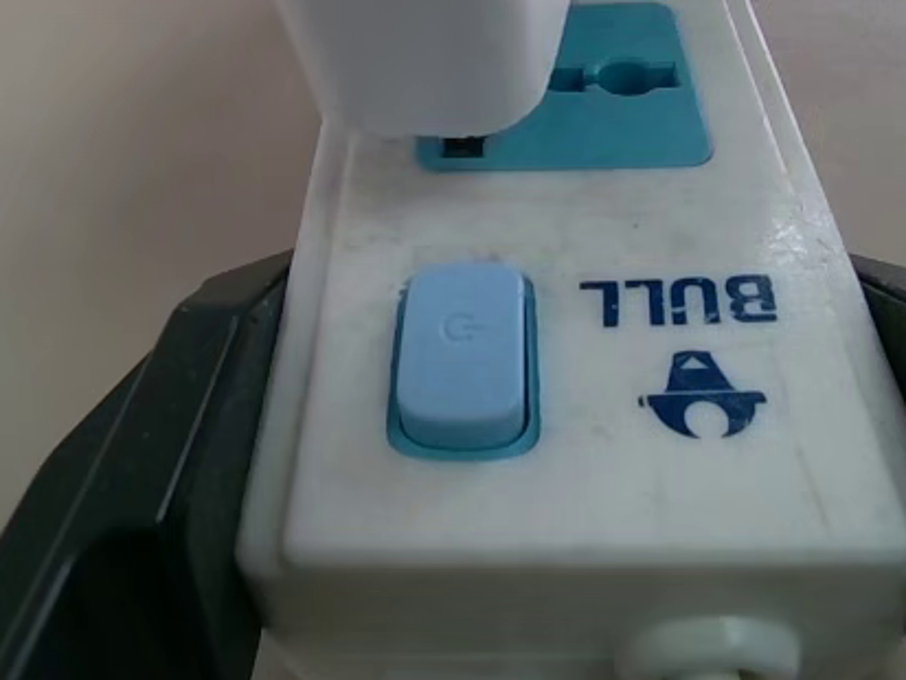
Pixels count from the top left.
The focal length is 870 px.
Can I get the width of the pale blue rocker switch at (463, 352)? 12mm
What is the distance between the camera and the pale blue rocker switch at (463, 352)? 74mm
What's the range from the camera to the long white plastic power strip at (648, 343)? 77mm
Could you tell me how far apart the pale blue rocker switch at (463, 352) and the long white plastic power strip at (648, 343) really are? 17mm
